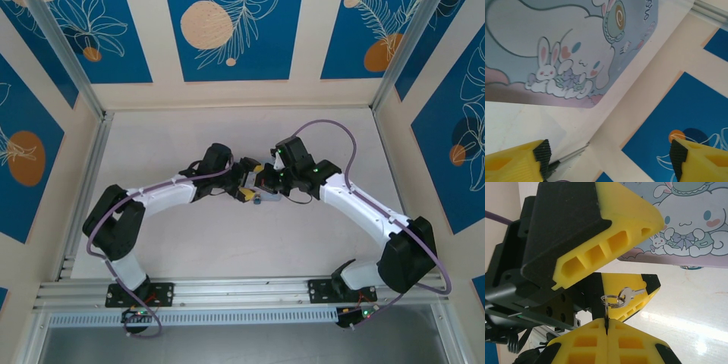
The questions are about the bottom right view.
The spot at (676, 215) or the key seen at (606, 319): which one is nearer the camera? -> the key seen at (606, 319)
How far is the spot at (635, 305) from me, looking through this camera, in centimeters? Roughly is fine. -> 14 centimeters
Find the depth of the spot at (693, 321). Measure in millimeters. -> 219 millimeters
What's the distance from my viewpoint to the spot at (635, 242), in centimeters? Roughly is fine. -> 7 centimeters
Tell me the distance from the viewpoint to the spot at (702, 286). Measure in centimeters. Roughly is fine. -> 20 centimeters
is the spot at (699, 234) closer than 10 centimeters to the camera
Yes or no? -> no
